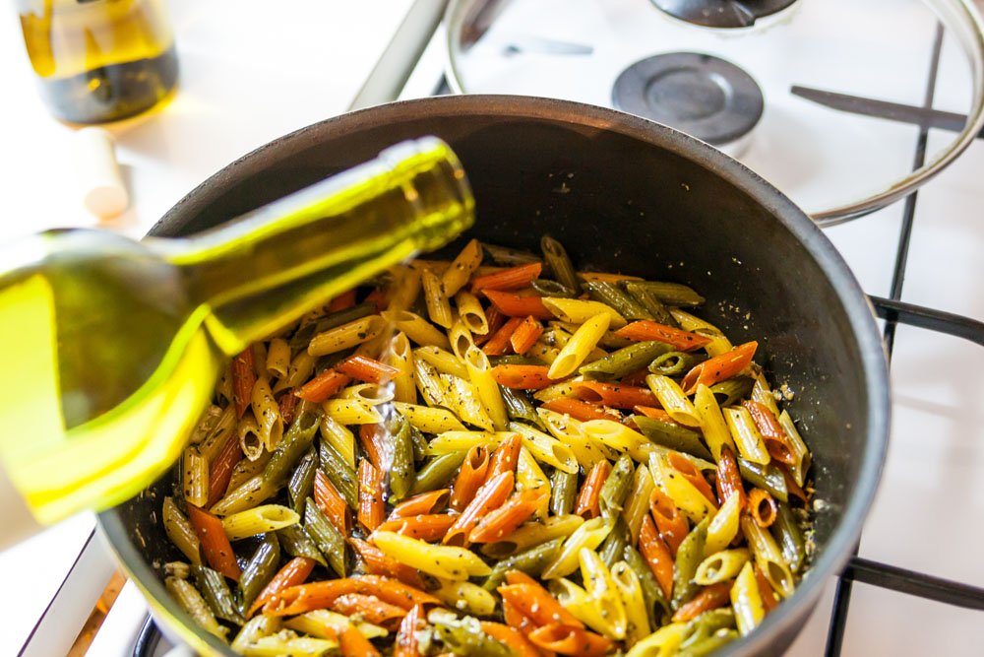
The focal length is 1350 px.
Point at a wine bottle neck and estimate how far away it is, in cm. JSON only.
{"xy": [322, 241], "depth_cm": 36.0}
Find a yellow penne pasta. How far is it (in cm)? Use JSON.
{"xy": [432, 557], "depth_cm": 44.6}
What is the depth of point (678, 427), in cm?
49.3
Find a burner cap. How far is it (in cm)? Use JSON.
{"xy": [691, 96], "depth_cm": 59.2}
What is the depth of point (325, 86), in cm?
60.5
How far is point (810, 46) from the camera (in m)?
0.643
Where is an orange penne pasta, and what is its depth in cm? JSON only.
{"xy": [345, 587], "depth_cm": 45.0}
